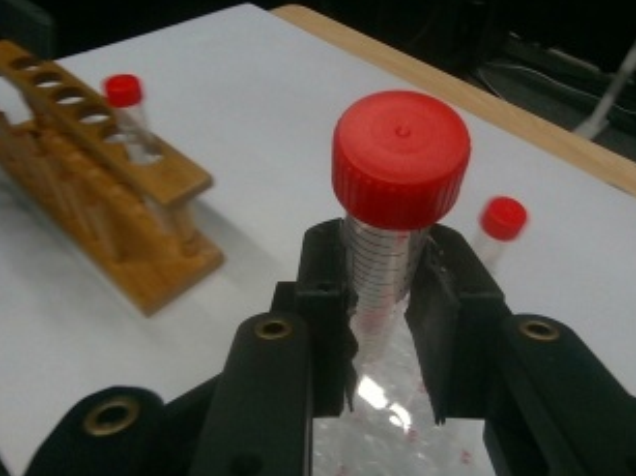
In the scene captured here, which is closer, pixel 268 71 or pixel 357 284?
pixel 357 284

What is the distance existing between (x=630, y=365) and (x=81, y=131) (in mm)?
402

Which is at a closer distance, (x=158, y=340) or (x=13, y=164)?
(x=158, y=340)

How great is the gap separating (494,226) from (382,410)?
100mm

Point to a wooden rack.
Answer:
(92, 195)

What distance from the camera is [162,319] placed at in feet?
0.999

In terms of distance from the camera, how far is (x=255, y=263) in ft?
1.118

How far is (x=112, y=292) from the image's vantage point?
0.316 metres

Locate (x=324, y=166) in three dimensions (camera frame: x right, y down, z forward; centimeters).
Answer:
(0.6, -6.7, 42.4)

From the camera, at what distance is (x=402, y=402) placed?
207 mm

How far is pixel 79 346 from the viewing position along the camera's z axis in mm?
288

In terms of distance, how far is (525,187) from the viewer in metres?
0.426

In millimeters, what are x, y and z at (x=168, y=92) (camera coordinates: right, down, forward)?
(-160, -158, 489)

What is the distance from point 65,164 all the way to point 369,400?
0.321m

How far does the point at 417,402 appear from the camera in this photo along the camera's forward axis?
8.15 inches

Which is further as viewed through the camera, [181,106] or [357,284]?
[181,106]

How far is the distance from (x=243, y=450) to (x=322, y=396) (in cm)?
3.3

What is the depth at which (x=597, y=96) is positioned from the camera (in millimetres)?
1825
